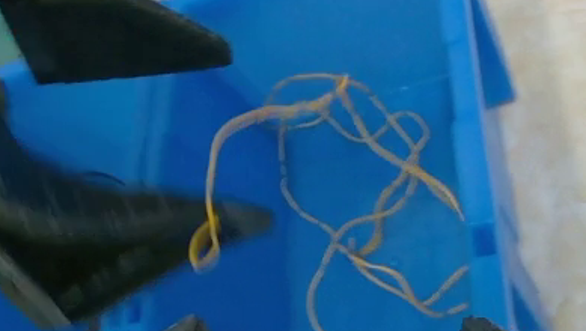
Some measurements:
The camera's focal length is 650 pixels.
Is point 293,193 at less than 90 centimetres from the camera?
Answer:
yes
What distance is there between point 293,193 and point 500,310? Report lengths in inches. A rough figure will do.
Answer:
About 8 inches apart.
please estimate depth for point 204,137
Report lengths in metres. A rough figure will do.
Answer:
Depth: 0.33 metres.
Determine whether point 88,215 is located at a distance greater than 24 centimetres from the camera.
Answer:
no
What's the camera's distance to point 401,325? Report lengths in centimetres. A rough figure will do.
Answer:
The depth is 32 centimetres.
